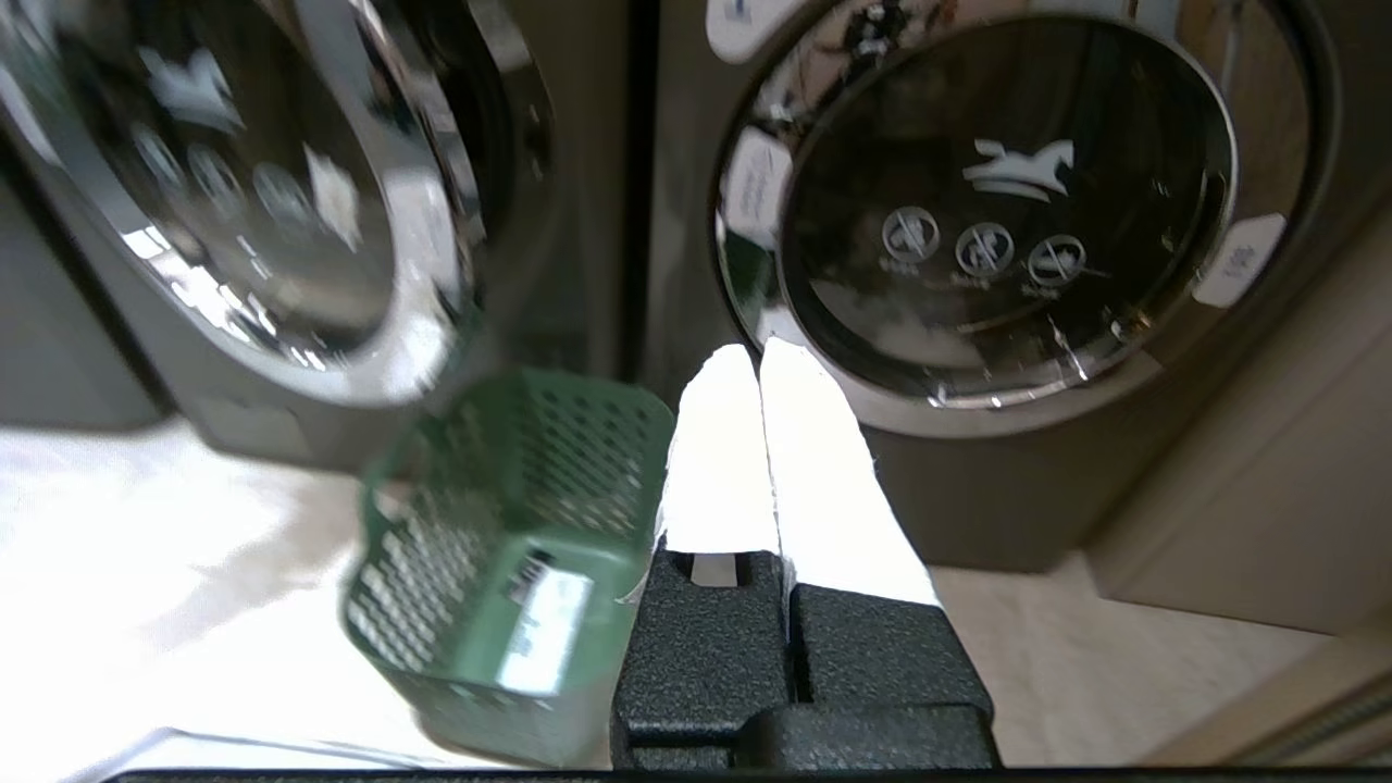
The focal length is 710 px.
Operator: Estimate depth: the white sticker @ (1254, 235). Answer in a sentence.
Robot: The distance from the camera to the white sticker @ (1254, 235) is 65.4 cm.
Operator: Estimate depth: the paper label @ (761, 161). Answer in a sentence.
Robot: The distance from the camera to the paper label @ (761, 161) is 66.4 cm.
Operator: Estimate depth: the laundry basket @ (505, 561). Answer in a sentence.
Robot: The distance from the camera to the laundry basket @ (505, 561) is 100.7 cm.
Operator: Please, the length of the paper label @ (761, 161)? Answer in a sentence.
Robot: Tip to tip, the paper label @ (761, 161) measures about 10.5 cm.
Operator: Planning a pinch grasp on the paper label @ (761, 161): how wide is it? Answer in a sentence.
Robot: For the paper label @ (761, 161), the width is 5.6 cm.
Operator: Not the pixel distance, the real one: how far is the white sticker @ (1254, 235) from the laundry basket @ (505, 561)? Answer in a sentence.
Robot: The distance separating the white sticker @ (1254, 235) and the laundry basket @ (505, 561) is roughly 95.8 cm.
